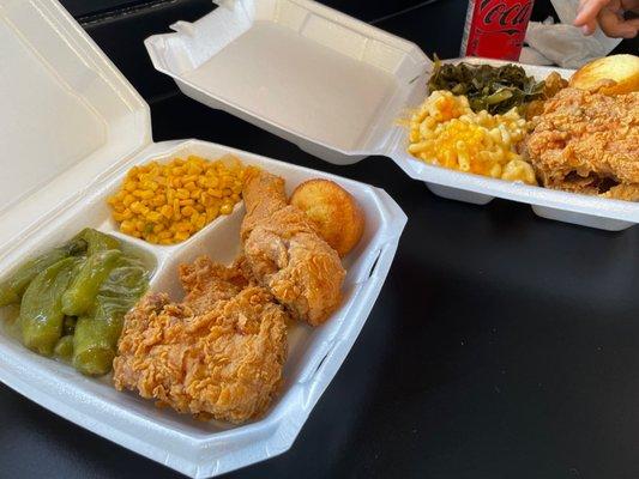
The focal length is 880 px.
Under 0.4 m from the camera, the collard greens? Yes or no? No.
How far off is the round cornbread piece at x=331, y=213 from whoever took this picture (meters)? 0.631
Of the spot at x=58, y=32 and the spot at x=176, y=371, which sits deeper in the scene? spot at x=58, y=32
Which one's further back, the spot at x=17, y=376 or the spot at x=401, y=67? spot at x=401, y=67
